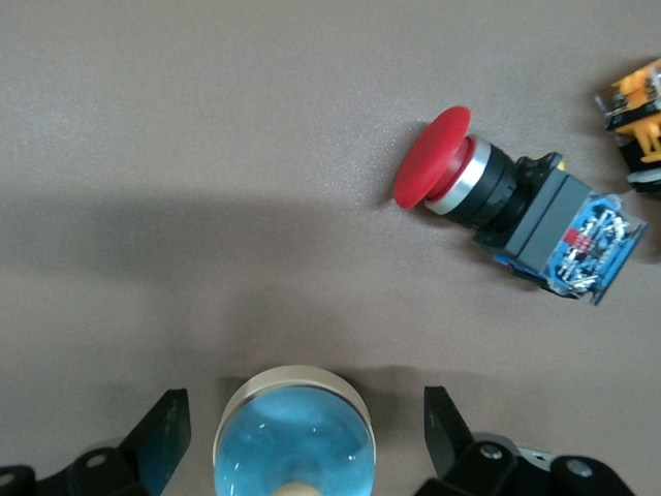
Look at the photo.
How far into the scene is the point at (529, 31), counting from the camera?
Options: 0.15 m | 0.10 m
0.15 m
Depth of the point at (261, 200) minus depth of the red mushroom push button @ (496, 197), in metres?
0.03 m
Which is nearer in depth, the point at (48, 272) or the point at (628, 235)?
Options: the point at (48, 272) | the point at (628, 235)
the point at (628, 235)
